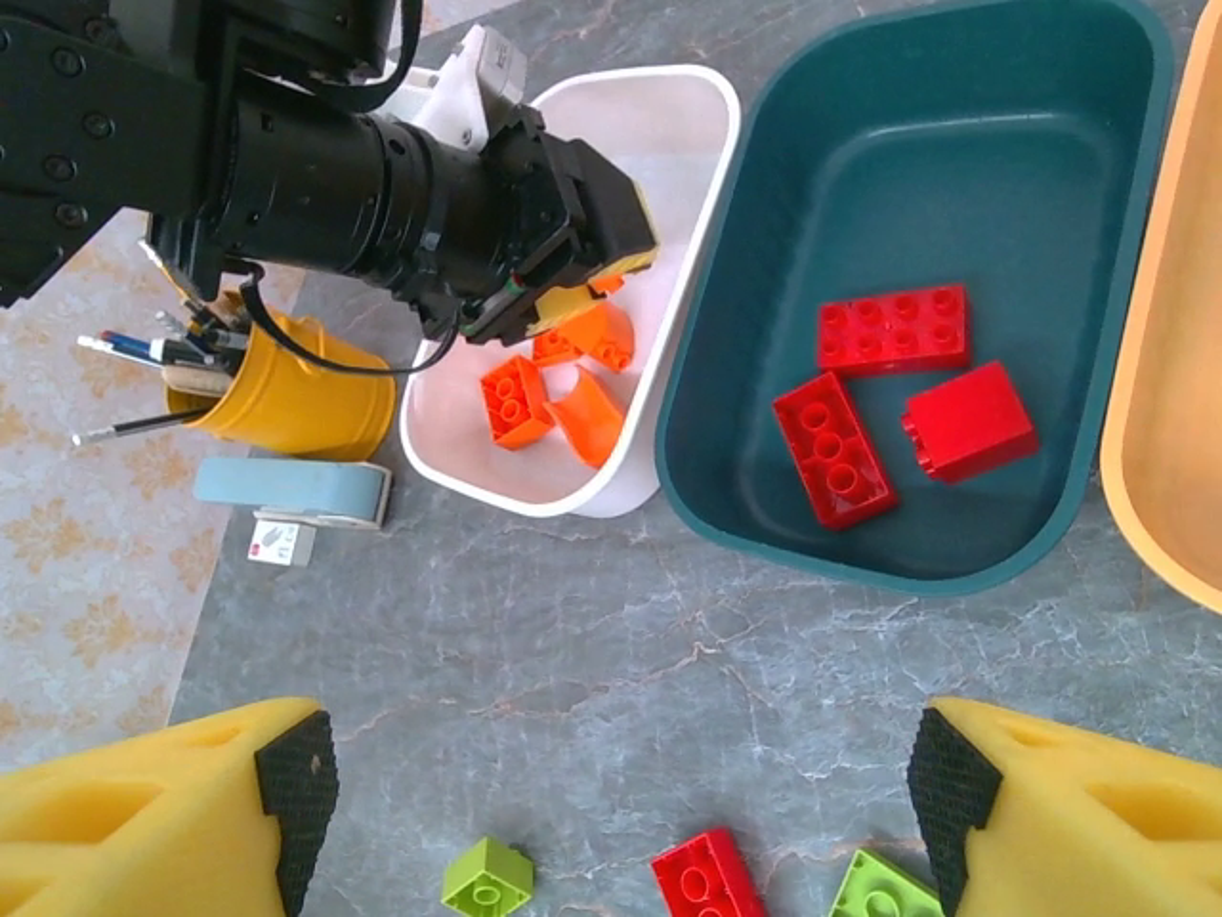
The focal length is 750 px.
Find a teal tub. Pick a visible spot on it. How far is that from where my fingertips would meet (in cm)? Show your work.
Where the fingertips would meet: pixel (621, 733), depth ≈ 9.3 cm
Teal tub: pixel (917, 172), depth ≈ 36.5 cm
Ahead = object depth - fingertip depth = 36.5 - 9.3 = 27.2 cm
Right of the fingertips ≈ 14.6 cm
Down from the fingertips ≈ -17.3 cm
Total distance = √(ahead² + right² + down²) = √(27.2² + 14.6² + (-17.3)²) = 35.4 cm
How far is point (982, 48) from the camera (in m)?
0.319
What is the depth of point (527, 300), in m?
0.308
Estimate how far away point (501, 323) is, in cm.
31.9
